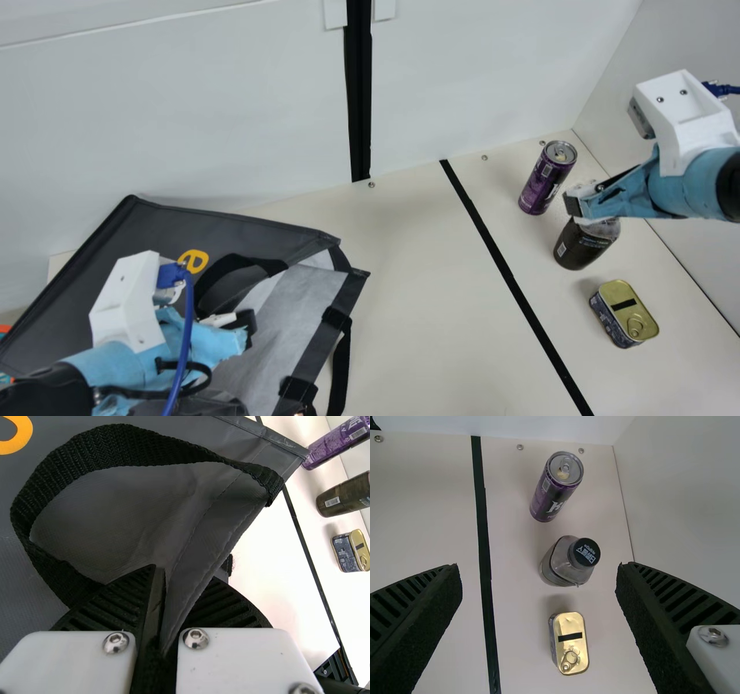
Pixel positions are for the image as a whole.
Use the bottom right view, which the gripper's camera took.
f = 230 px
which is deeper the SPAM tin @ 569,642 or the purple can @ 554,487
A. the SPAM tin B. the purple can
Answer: A
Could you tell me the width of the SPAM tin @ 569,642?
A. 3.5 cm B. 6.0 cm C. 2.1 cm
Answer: B
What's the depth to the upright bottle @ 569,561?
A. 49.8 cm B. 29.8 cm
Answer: B
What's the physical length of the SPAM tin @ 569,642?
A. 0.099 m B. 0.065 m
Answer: A
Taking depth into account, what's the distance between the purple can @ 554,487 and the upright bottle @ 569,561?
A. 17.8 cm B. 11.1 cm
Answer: B
